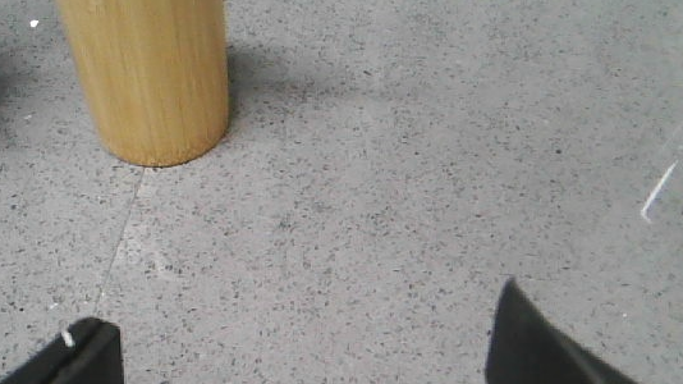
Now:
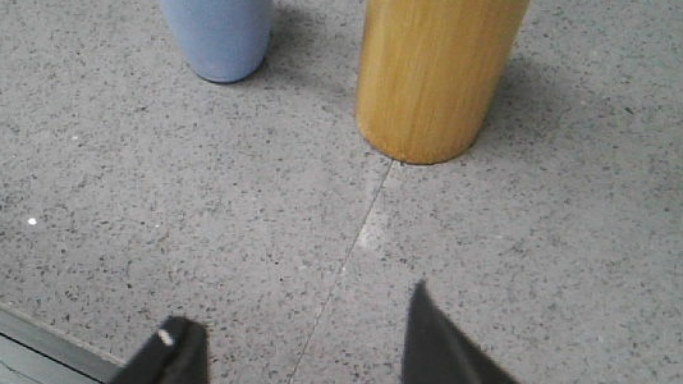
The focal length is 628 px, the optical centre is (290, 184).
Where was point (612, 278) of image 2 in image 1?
[378, 229]
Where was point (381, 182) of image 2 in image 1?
[135, 192]
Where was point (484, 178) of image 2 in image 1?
[241, 164]
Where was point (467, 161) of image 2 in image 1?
[222, 152]
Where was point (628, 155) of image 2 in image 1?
[373, 112]
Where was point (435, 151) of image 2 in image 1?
[184, 147]
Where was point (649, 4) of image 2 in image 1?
out of view
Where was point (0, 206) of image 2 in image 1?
out of view
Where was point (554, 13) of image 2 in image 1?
out of view
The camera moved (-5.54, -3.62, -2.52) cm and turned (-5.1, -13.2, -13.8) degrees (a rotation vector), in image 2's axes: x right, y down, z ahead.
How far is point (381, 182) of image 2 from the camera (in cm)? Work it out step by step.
Match in image 1: (135, 192)
Lens distortion: small
With the camera's turn undone = (135, 192) rotated by (5.1, 13.2, 13.8) degrees = (290, 118)
Parallax in x = 290 - 381 = -91 px
Pixels from centre = 290 - 290 = 0 px
Depth = (focal length * move right - pixels from centre * move ahead) / parallax = (628 * (-5.54) - 0 * (-2.52)) / (-91) = (-3479.12 - 0) / (-91) = -3479.12 / (-91) = 38.2 cm
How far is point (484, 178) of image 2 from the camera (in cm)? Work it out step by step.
Match in image 1: (241, 164)
Lens distortion: small
With the camera's turn undone = (241, 164) rotated by (5.1, 13.2, 13.8) degrees = (399, 114)
Parallax in x = 399 - 484 = -85 px
Pixels from centre = 399 - 290 = 109 px
Depth = (focal length * move right - pixels from centre * move ahead) / parallax = (628 * (-5.54) - 109 * (-2.52)) / (-85) = (-3479.12 - (-274.68)) / (-85) = -3204.44 / (-85) = 37.7 cm
